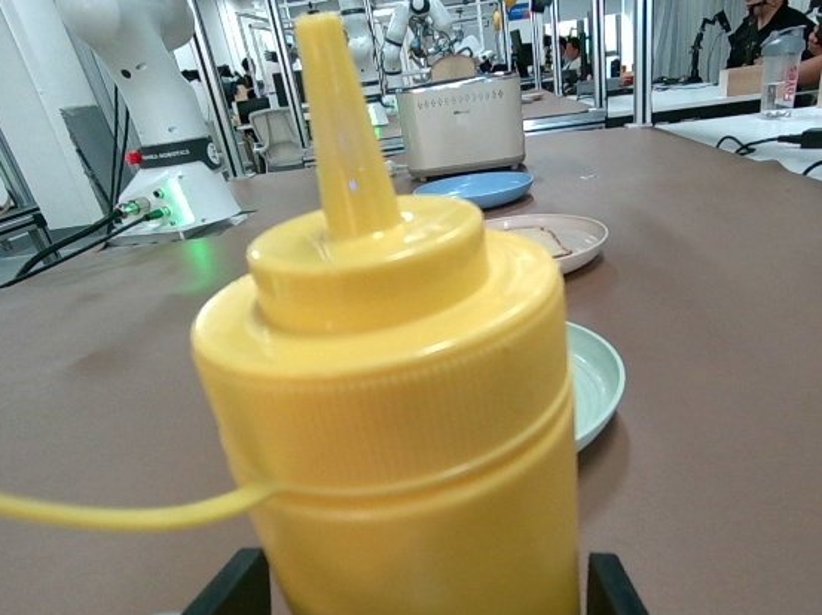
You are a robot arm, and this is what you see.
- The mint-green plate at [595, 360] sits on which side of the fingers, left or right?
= right
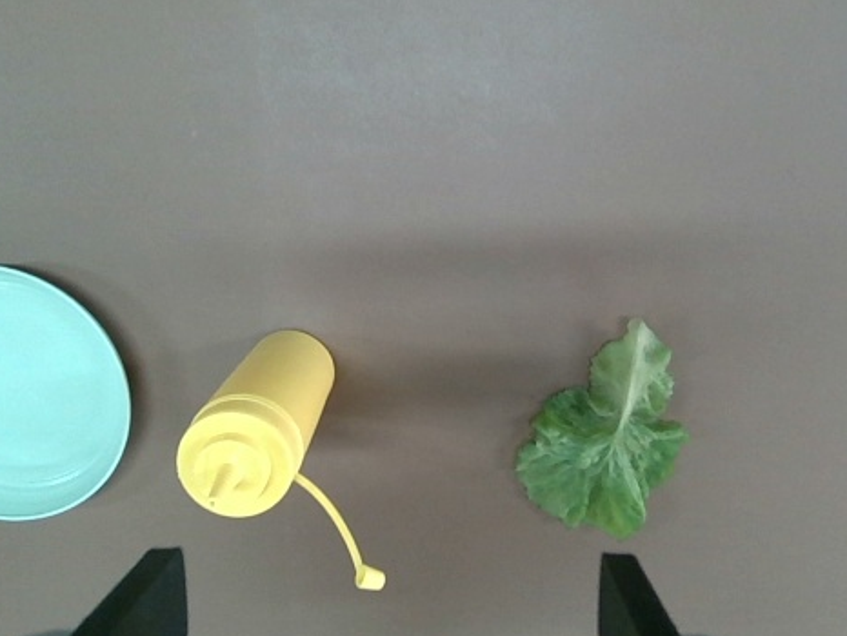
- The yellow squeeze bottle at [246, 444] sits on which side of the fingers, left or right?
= left
